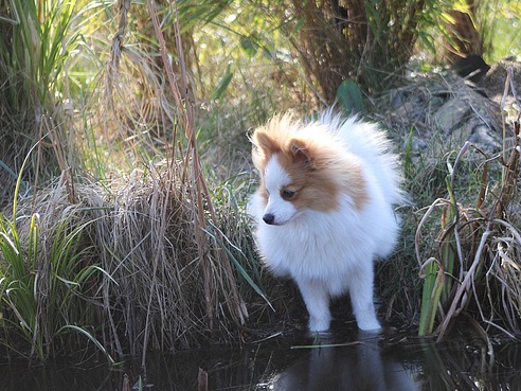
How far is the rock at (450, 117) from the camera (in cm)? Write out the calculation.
Opposite edges: (465, 100), (438, 127)
True size ≈ 21.2 cm
Size in the image = sqrt((465 - 438)^2 + (127 - 100)^2) = 38 px
Focal length ≈ 870 px
Depth = focal length * true size / size in the image = 870 * 21.2 / 38 = 485.4 cm
